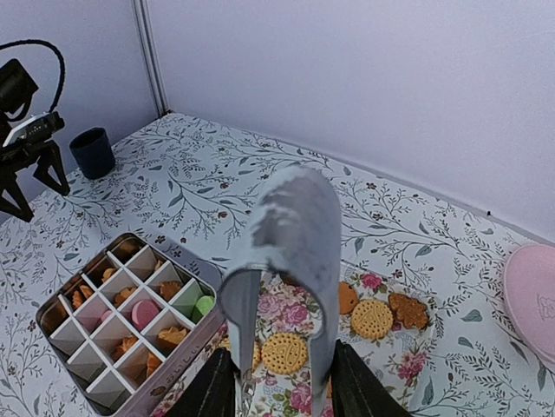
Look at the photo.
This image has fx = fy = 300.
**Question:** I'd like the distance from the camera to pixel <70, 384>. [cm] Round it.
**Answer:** 25 cm

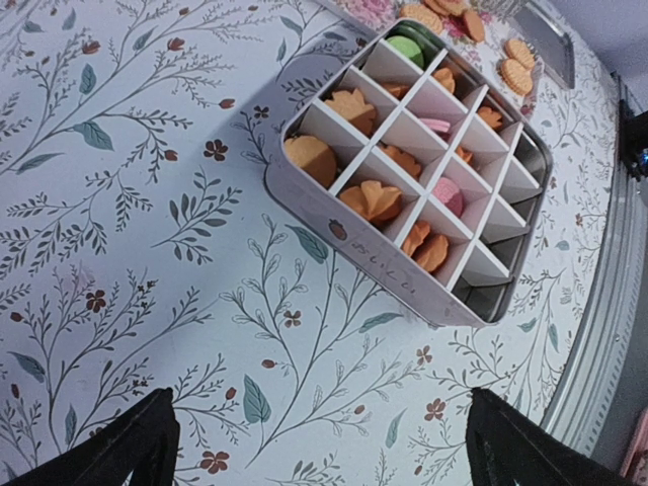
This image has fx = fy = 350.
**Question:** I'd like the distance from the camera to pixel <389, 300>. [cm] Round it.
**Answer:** 24 cm

